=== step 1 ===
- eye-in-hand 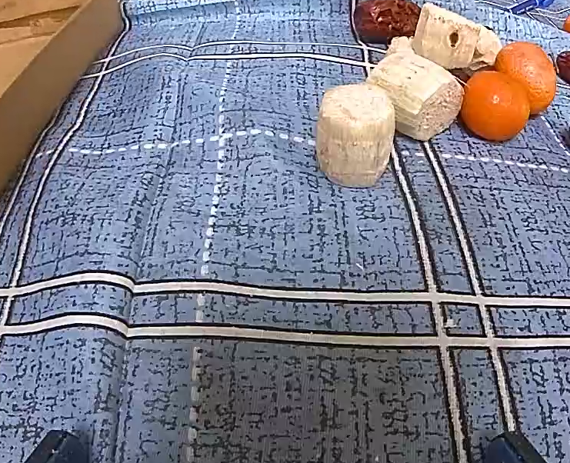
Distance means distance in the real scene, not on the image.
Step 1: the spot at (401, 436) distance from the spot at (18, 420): 0.10 m
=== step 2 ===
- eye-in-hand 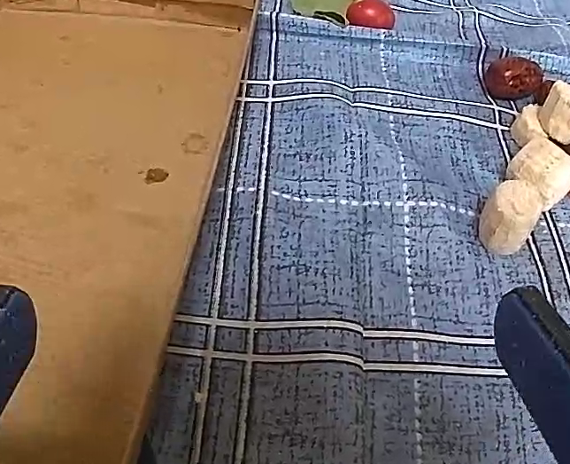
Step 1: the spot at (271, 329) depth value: 0.13 m
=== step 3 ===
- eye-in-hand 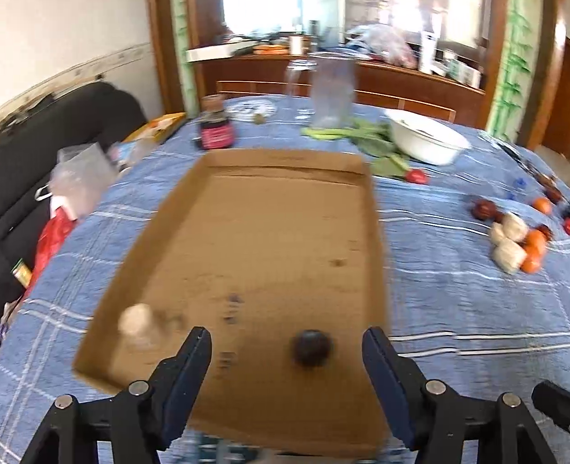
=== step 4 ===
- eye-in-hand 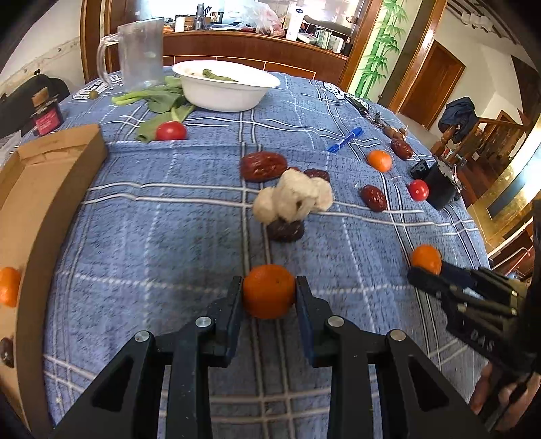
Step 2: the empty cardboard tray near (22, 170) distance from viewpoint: 0.25 m
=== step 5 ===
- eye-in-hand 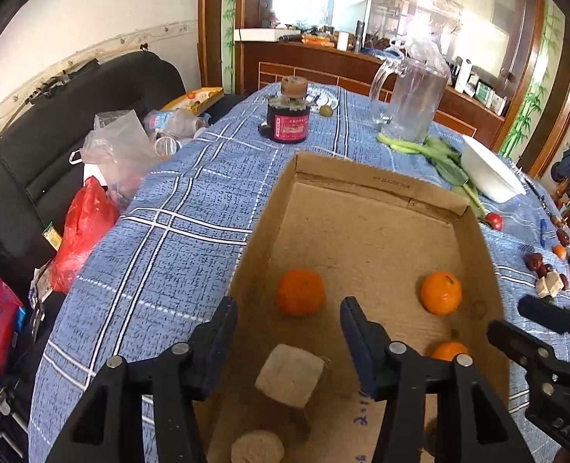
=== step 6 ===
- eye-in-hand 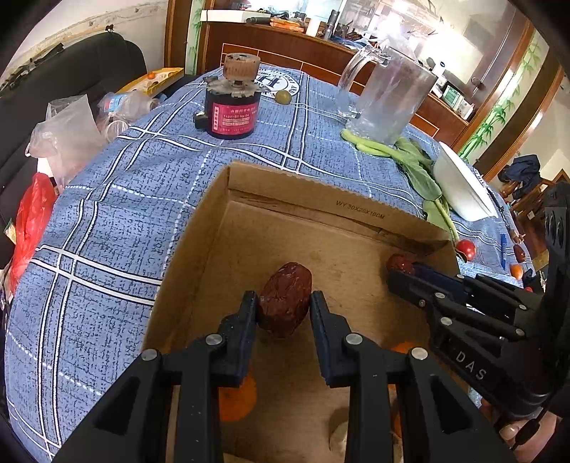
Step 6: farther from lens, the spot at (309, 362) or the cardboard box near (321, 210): The cardboard box near (321, 210)
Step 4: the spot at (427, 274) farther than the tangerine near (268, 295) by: 0.03 m
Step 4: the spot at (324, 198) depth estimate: 0.16 m
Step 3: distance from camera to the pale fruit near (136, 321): 0.17 m
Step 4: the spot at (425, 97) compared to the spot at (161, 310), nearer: The spot at (161, 310)
